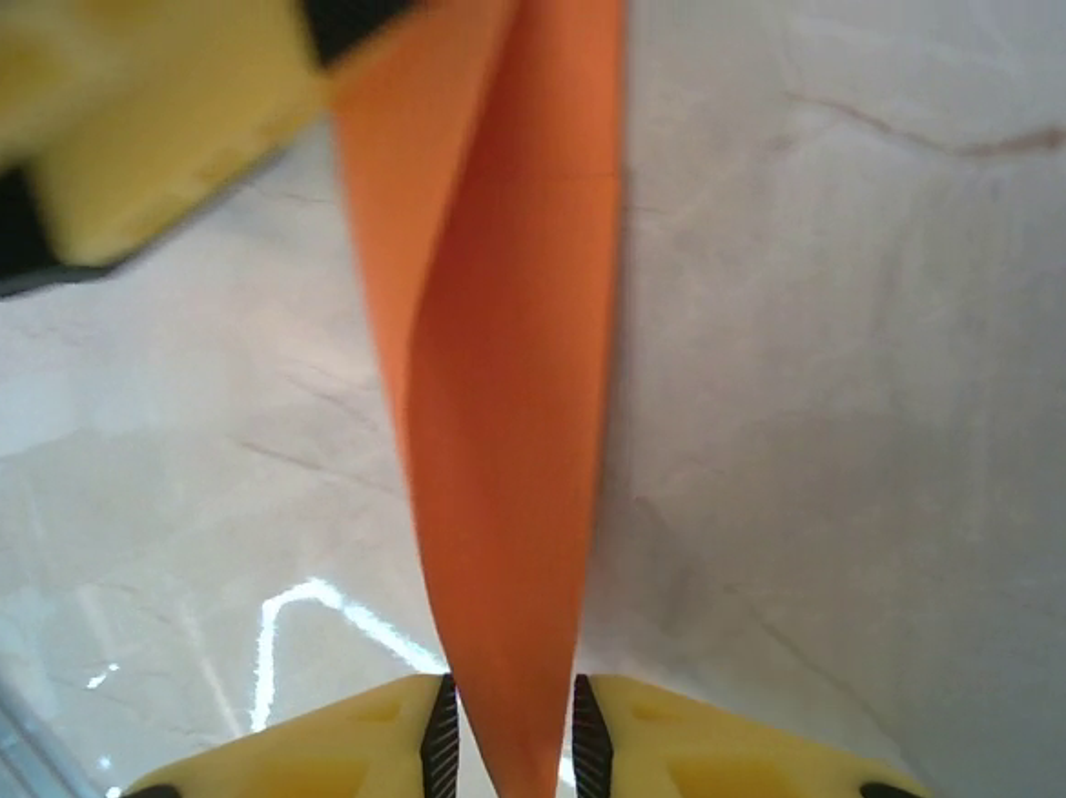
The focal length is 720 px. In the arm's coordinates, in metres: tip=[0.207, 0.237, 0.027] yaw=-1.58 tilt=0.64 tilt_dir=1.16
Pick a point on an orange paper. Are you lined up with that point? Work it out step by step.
Orange paper: pixel (481, 135)
Going straight down, the gripper lands at: (580, 652)
Gap right in the image ≈ -0.015 m
Gap up in the image ≈ 0.074 m
Image right, in the arm's axes = (cos(yaw), sin(yaw)) = (cos(-1.58), sin(-1.58)) = (-0.009, -1.000)
Image up, in the arm's axes = (-sin(yaw), cos(yaw)) = (1.000, -0.009)
Move = gap right * image right + gap up * image up = -0.015 * (-0.009, -1.000) + 0.074 * (1.000, -0.009) = (0.074, 0.014) m
Target = tip + move = (0.207, 0.237) + (0.074, 0.014) = (0.281, 0.251) m
Distance to move = sqrt(0.074^2 + 0.014^2) = 0.075 m
Lined up (within 0.02 m)? 0.075 >= 0.02, so no
